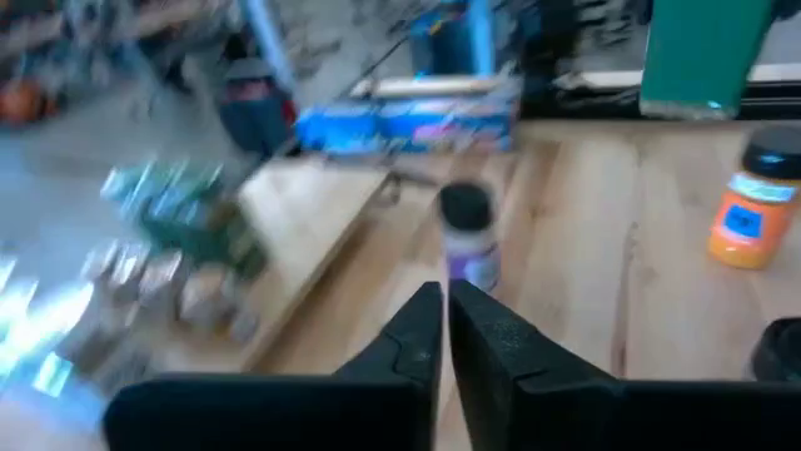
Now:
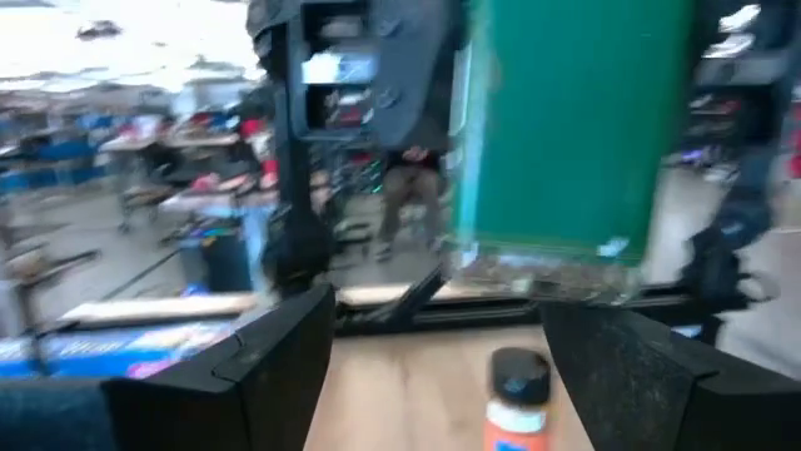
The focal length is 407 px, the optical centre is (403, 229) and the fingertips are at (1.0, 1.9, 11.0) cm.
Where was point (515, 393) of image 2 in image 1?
[768, 166]
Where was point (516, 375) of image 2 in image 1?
[778, 148]
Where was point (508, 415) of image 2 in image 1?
[755, 184]
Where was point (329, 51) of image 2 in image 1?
out of view
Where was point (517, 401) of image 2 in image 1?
[767, 175]
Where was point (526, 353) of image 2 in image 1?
[795, 133]
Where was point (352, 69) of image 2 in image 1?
out of view
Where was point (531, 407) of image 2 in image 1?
[781, 181]
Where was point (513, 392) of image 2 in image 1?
[769, 164]
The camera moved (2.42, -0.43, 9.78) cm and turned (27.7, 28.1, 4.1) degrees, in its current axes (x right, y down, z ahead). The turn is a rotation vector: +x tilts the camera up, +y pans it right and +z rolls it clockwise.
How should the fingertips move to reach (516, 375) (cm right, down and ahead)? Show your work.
In image 1: (778, 148)
Lens distortion: small
Without the rotation = (778, 148) rotated by (-27.7, -28.1, -4.1) degrees = (511, 333)
Parallax in y = 333 - 375 = -42 px
Pixels from centre = 333 - 229 = 104 px
Depth = (focal length * move down - pixels from centre * move ahead) / parallax = (407 * (-0.43) - 104 * 9.78) / (-42) = (-175.01 - 1017.12) / (-42) = -1192.13 / (-42) = 28.4 cm
Right of the camera = (x - centre x) * depth / focal length = (516 - 403) * 28.4 / 407 = 7.9 cm
Down from the camera = (y - centre y) * depth / focal length = (375 - 229) * 28.4 / 407 = 10.2 cm
From the fingertips = (right, down, depth) - fingertips = (7.9, 10.2, 28.4) - (1.0, 1.9, 11.0) = (6.9, 8.3, 17.4) cm
Between the fingers? no
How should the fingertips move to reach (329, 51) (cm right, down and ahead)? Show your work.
In image 1: out of view, so can't triangulate
Depth: about 17.5 cm
Right of the camera = (x - centre x) * depth / focal length = (329 - 403) * 17.5 / 407 = -3.2 cm
Down from the camera = (y - centre y) * depth / focal length = (51 - 229) * 17.5 / 407 = -7.7 cm
From the fingertips = (right, down, depth) - fingertips = (-3.2, -7.7, 17.5) - (1.0, 1.9, 11.0) = (-4.2, -9.6, 6.5) cm
Between the fingers? no
